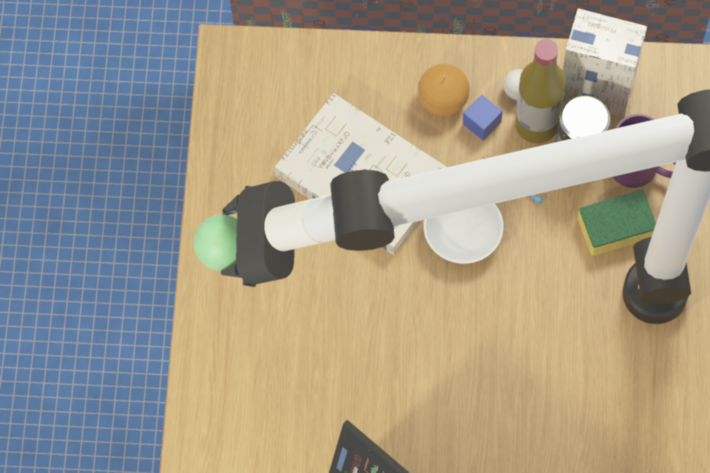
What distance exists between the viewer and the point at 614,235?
9.901ft

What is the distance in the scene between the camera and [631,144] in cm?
250.3

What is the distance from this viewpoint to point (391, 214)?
2.51 meters

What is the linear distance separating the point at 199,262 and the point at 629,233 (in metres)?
0.57

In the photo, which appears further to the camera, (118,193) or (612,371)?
(118,193)

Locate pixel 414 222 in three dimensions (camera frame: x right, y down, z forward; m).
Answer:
(0.080, -0.018, 3.056)

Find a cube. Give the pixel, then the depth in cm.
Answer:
(482, 117), 308.1 cm

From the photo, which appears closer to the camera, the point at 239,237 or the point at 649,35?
the point at 239,237

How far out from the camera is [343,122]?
3.09m

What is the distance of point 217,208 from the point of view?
3.08 metres

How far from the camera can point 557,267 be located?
3.04 m

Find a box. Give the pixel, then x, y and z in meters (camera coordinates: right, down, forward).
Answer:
(603,60), at (0.323, -0.230, 2.977)

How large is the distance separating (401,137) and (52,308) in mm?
979

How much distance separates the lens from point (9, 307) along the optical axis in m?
3.84

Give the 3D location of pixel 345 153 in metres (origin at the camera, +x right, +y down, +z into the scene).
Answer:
(-0.013, -0.112, 3.074)

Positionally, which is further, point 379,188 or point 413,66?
point 413,66

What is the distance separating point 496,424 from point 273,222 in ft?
1.71

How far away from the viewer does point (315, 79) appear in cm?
314.9

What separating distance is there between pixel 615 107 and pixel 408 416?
0.51 m
